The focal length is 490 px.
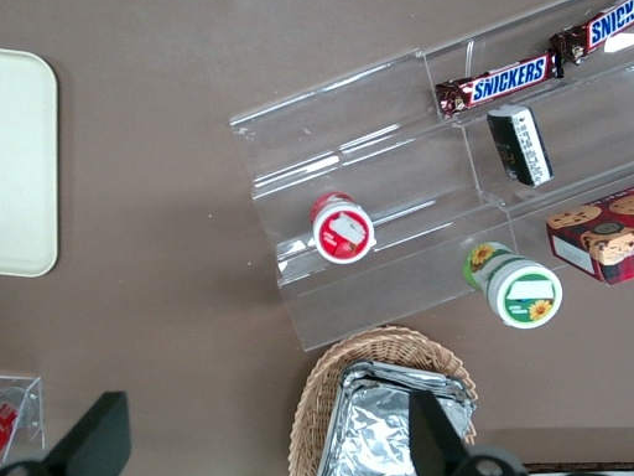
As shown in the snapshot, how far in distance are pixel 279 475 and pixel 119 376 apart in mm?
250

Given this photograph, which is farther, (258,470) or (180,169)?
(258,470)

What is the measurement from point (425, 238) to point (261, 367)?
0.26 metres

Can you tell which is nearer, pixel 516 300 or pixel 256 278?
pixel 516 300

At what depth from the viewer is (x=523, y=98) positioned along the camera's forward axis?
51.4 cm

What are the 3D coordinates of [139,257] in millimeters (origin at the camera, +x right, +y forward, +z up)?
(-214, 586, -23)

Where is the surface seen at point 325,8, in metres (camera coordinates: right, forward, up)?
(0.008, 0.521, 0.246)

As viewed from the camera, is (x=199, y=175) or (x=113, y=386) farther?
(x=113, y=386)

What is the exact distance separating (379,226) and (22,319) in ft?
1.48

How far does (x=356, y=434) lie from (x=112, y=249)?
1.166ft

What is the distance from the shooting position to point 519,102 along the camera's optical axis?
1.678 feet

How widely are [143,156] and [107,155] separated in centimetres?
4.0

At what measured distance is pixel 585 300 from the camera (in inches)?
24.64

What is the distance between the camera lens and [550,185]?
55.6 centimetres

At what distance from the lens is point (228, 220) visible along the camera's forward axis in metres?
0.58

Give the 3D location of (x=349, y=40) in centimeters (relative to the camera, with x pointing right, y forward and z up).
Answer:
(3.6, 53.0, 21.5)

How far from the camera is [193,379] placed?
0.63 metres

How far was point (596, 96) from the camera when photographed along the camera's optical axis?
556 mm

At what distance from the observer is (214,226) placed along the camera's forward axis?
0.58 metres

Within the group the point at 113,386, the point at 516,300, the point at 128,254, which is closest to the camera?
the point at 516,300

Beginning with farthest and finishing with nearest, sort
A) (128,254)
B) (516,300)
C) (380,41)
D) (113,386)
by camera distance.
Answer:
(113,386)
(128,254)
(380,41)
(516,300)

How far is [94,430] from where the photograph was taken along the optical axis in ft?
0.38

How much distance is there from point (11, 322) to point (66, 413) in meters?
0.14
